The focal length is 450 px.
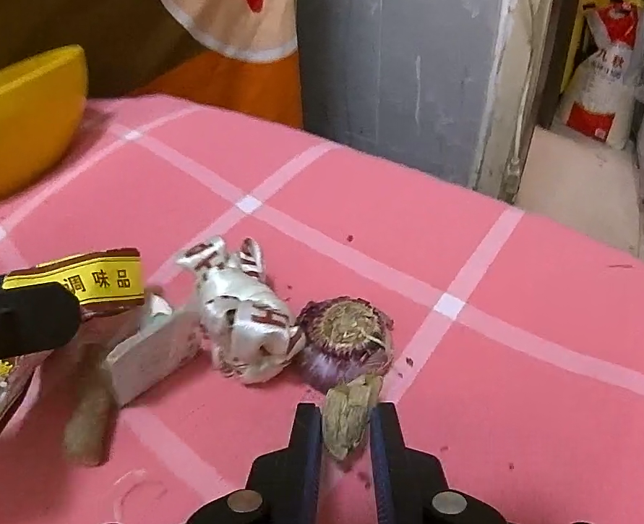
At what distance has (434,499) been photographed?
74 millimetres

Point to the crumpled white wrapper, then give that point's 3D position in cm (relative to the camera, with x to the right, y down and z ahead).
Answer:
(239, 316), at (-2.4, 1.6, 12.6)

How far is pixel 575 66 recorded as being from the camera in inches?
44.63

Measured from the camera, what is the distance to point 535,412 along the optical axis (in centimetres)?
12.3

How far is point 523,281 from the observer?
16.6 centimetres

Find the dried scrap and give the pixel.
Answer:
[349,414]

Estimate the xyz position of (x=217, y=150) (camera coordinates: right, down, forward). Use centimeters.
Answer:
(-5.8, -6.2, 23.8)

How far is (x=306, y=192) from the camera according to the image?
0.213 m

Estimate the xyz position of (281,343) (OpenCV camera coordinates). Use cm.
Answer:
(-1.2, 2.4, 12.8)

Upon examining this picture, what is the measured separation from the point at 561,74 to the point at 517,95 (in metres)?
0.870

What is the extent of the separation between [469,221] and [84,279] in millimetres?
160

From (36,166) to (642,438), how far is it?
0.320 meters

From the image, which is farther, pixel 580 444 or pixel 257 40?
pixel 257 40

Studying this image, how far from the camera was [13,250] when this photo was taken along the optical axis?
190mm

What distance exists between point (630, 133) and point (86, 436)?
1.558 meters

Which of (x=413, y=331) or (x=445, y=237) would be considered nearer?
(x=413, y=331)

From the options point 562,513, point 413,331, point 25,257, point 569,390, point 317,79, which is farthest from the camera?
point 317,79

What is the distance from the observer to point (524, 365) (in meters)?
0.138

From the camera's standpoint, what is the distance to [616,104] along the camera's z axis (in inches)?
43.06
